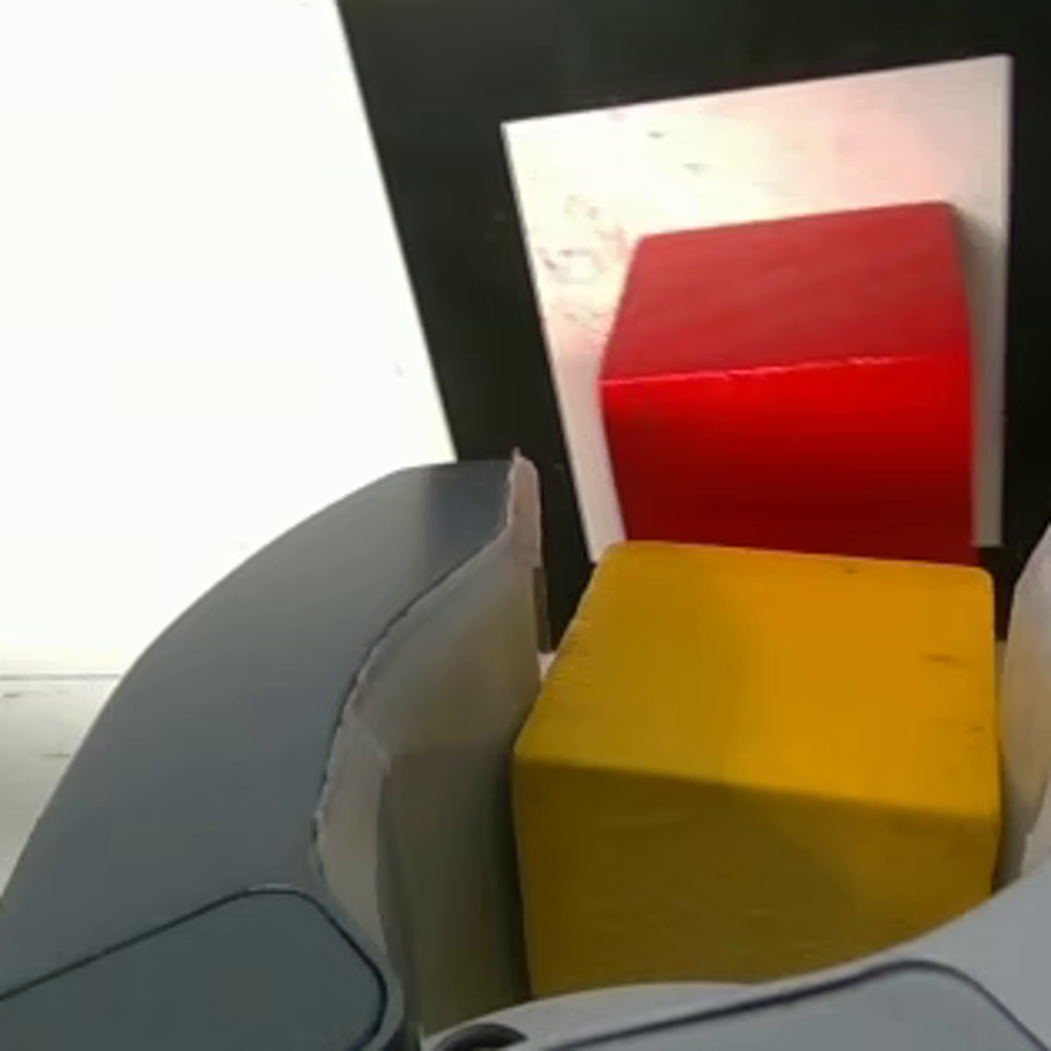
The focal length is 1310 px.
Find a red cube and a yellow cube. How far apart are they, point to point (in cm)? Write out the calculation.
Red cube: at (785, 358), depth ≈ 13.8 cm
Yellow cube: at (755, 752), depth ≈ 10.8 cm
Difference in the image plane ≈ 3.9 cm
Depth difference = 13.8 - 10.8 = 3.0 cm
Straight-line distance = √(difference in the image plane² + depth difference²) = √(3.9² + 3.0²) = 4.9 cm
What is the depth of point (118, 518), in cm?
22.2
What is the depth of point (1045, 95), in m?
0.153
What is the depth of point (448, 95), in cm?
16.6
